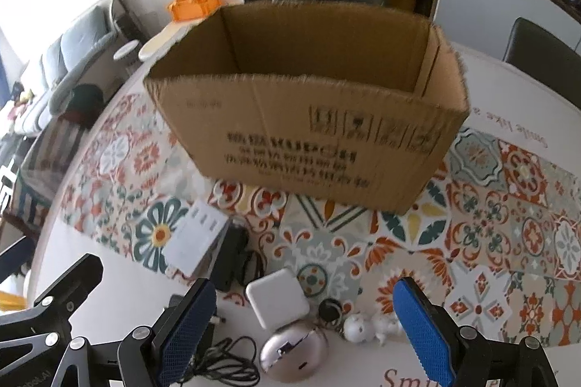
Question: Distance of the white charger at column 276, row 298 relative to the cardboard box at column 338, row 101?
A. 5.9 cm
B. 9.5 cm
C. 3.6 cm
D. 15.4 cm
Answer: D

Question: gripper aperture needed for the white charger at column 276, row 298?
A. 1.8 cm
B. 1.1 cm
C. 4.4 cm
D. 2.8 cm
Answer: C

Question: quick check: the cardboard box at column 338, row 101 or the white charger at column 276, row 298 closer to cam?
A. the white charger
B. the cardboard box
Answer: B

